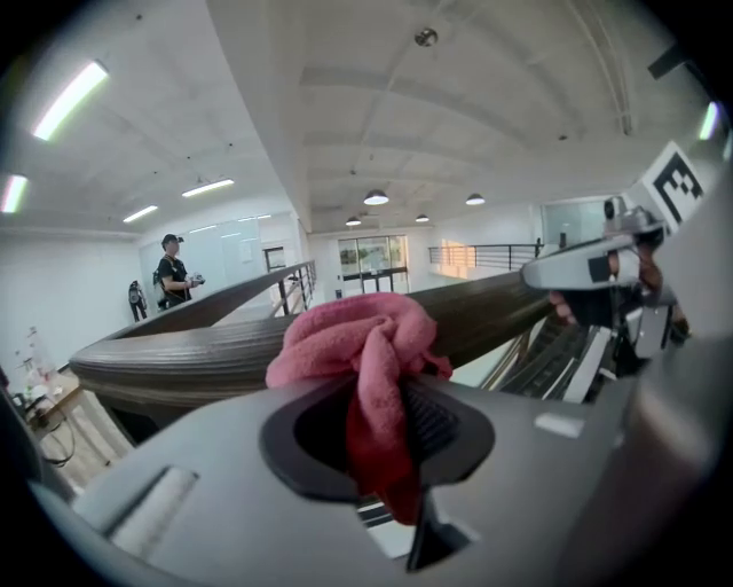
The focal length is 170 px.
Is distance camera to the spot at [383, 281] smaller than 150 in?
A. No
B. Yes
A. No
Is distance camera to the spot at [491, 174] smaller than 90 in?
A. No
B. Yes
A. No
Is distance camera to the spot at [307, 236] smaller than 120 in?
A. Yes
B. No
B. No
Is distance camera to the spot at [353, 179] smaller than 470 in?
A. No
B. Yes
B. Yes
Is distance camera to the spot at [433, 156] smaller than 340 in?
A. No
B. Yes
B. Yes
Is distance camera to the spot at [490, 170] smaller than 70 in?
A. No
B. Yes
A. No
